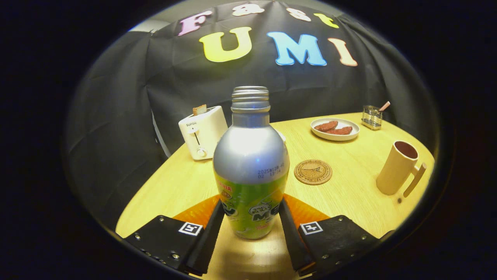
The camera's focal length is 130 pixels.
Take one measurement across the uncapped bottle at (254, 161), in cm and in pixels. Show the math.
Physical size ≈ 5.6 cm
Edges: (213, 169), (288, 155)
Apparent size = √((288 − 213)² + (169 − 155)²) = 76 px
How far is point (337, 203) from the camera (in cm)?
16.2
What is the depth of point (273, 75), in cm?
54.6
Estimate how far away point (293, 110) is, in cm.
63.0
